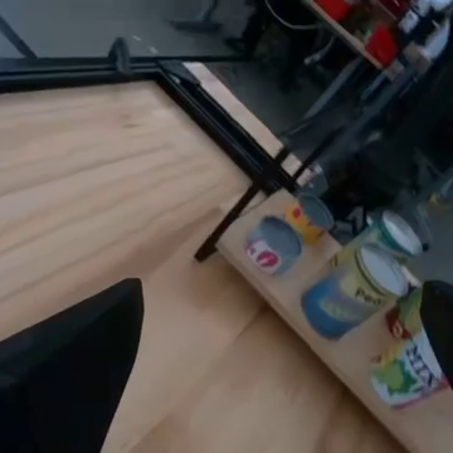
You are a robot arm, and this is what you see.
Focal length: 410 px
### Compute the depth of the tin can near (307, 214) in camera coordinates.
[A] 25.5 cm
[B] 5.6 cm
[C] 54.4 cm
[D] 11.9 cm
C

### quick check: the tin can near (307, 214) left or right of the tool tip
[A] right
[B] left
A

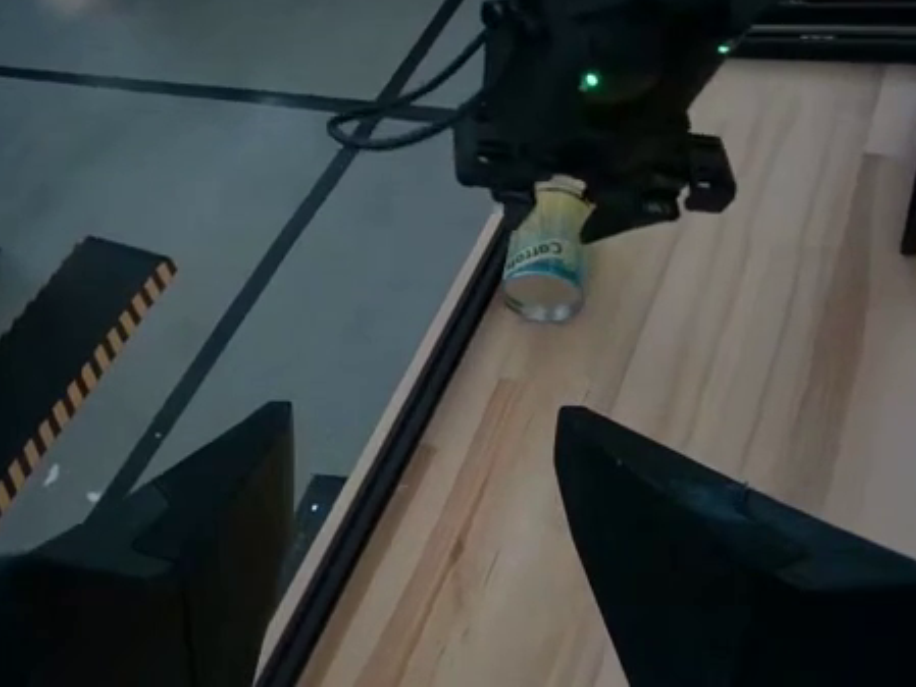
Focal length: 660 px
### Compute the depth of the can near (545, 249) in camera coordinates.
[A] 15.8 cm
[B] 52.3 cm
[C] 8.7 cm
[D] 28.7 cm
B

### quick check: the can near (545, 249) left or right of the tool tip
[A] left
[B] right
B

